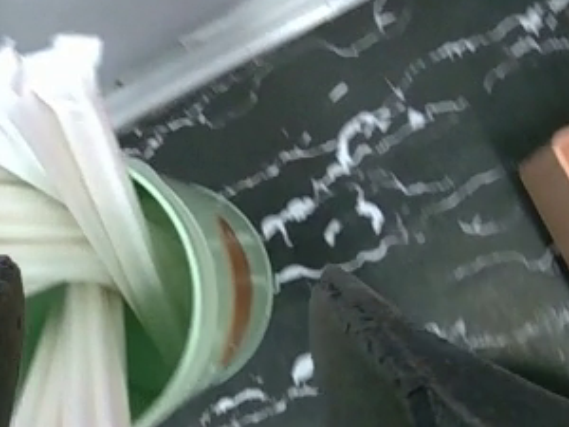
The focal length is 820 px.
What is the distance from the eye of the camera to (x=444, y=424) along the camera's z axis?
0.081 m

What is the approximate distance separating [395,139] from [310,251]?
6.8 cm

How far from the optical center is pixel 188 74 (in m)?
0.429

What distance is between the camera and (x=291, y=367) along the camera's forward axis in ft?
1.332

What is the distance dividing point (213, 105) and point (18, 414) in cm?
21.9

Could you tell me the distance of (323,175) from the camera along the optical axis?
40.9 centimetres

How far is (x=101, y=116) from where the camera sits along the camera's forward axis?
227mm

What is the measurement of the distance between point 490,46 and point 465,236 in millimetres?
91

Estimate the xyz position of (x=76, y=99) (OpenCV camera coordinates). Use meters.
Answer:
(-0.057, -0.031, 0.217)

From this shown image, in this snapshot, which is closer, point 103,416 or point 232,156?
point 103,416

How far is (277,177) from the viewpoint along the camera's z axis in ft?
1.352

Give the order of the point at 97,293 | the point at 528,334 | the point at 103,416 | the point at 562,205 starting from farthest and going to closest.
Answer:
the point at 528,334, the point at 562,205, the point at 97,293, the point at 103,416

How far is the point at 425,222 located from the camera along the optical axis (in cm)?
40.2

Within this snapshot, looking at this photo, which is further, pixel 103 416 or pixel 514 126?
pixel 514 126

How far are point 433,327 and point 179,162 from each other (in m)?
0.148

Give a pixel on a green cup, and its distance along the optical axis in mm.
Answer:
[222, 293], 288 mm

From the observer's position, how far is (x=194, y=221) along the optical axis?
270 millimetres

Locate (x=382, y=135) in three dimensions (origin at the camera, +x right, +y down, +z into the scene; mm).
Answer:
(46, -38, 407)
